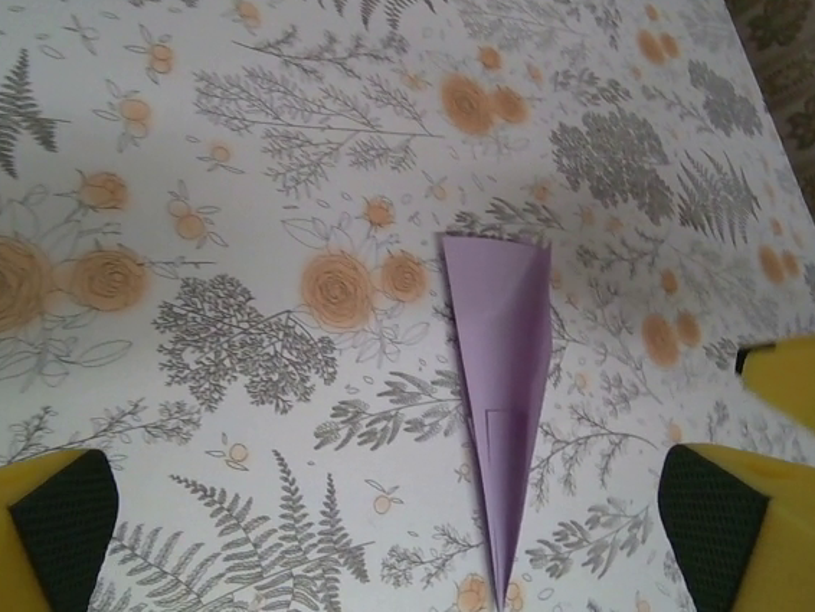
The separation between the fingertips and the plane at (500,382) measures 24 cm.
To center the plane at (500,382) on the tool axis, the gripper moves 7 cm right and 13 cm down.
